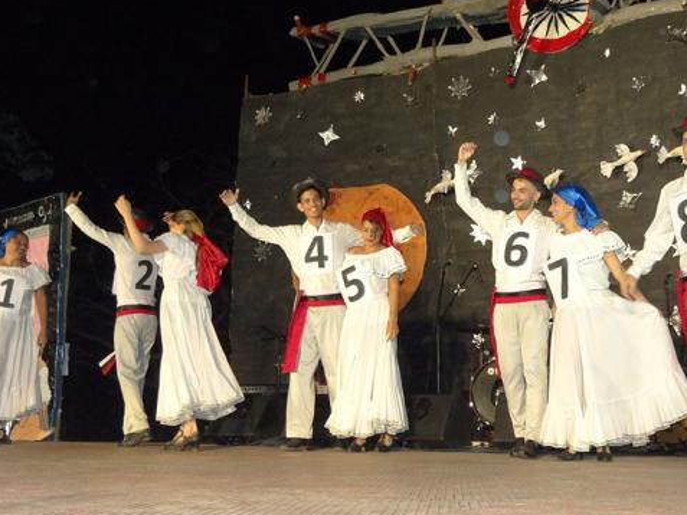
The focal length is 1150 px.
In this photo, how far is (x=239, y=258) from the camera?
10.4m

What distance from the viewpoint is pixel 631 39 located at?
8277mm

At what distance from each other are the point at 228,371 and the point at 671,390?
293cm

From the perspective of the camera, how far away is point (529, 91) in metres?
8.84

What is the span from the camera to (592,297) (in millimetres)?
6433

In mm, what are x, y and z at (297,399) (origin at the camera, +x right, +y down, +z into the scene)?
(-298, 917, 7501)

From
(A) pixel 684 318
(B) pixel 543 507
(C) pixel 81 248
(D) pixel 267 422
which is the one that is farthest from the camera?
(C) pixel 81 248

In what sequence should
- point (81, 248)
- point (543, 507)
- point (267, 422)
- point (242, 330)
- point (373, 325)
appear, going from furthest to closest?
point (81, 248), point (242, 330), point (267, 422), point (373, 325), point (543, 507)

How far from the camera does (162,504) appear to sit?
11.8ft

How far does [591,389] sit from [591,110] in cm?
293

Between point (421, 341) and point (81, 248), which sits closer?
point (421, 341)

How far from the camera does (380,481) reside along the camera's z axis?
458 cm

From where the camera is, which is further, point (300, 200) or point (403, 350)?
point (403, 350)

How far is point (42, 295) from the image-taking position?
934 centimetres

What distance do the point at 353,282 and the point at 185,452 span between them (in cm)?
149

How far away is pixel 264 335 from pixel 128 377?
2337 mm

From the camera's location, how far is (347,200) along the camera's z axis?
32.4 ft

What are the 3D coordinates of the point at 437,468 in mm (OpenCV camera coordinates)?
(441, 990, 5445)

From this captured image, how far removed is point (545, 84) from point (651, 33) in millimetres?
930

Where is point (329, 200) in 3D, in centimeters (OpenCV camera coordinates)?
(-10, -38, 769)

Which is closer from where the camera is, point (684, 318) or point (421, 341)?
point (684, 318)

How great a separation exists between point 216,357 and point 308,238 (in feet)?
3.27

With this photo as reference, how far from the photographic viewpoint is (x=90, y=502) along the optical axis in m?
3.66
